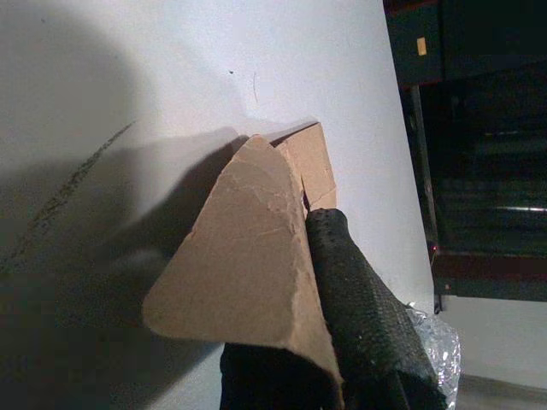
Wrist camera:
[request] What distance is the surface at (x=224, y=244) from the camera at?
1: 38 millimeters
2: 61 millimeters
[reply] 2
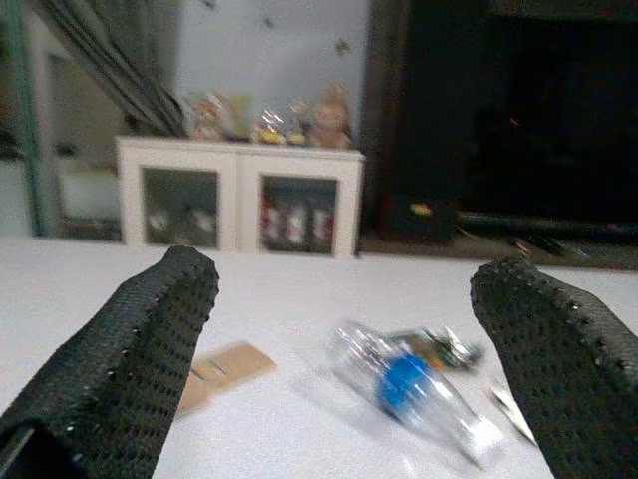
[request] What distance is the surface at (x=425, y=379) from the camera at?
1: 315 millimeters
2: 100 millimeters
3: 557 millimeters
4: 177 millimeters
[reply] 1
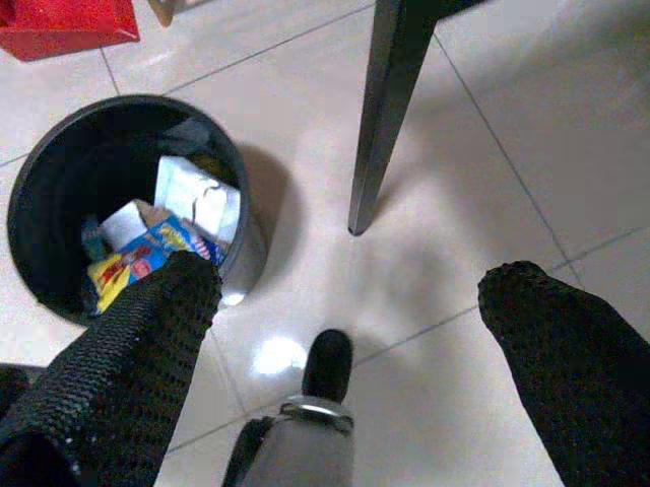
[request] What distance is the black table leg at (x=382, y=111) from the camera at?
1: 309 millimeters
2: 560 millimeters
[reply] 1
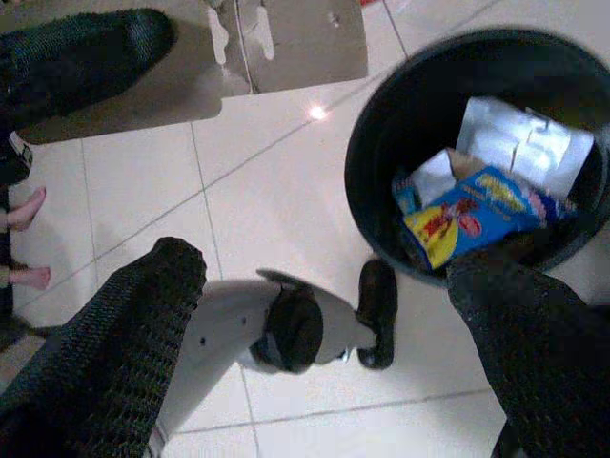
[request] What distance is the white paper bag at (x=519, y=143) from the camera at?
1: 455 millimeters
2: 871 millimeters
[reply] 1
